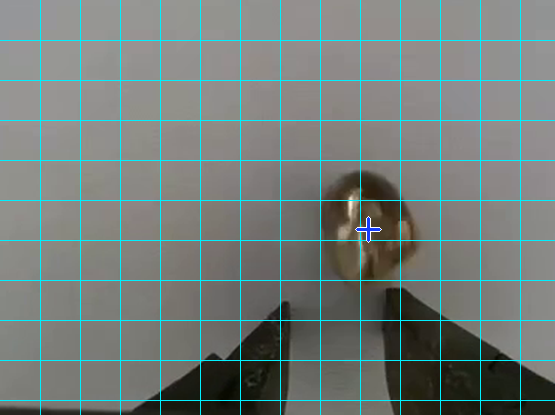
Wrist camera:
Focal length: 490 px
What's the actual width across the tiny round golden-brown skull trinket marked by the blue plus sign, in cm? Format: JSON {"result_cm": 1.8}
